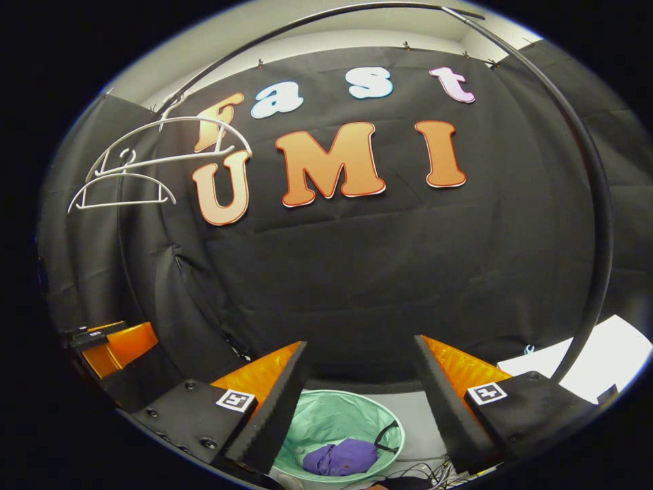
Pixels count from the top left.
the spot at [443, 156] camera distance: 0.683 m.
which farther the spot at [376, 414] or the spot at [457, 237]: The spot at [457, 237].
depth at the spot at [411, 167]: 0.719 m.
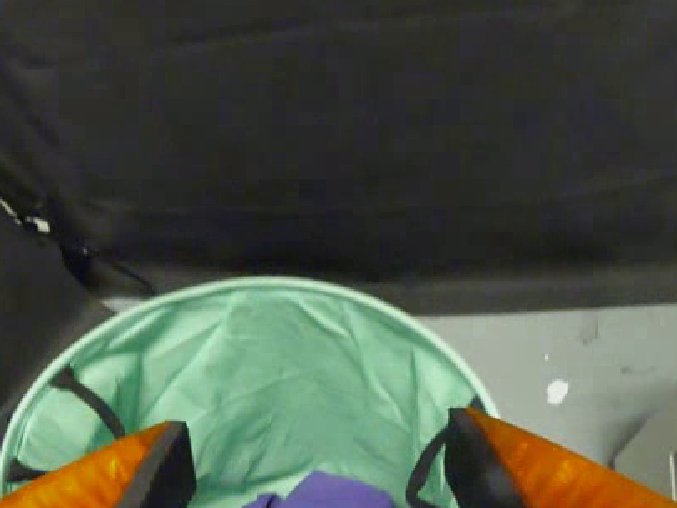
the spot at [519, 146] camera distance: 0.824 m.
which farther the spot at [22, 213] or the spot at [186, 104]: The spot at [22, 213].
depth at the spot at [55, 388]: 0.396 m.
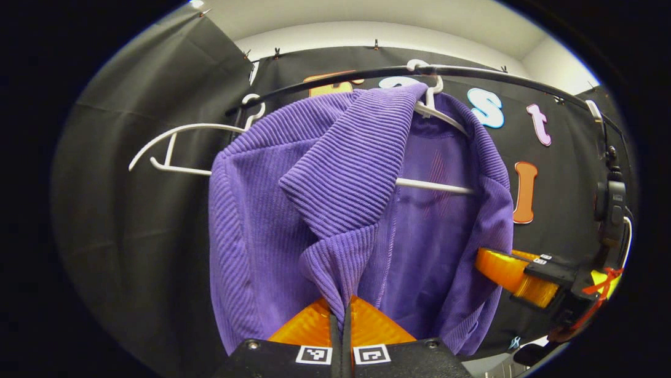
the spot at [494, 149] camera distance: 0.151 m.
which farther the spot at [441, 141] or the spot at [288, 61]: The spot at [288, 61].
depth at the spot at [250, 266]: 0.103 m.
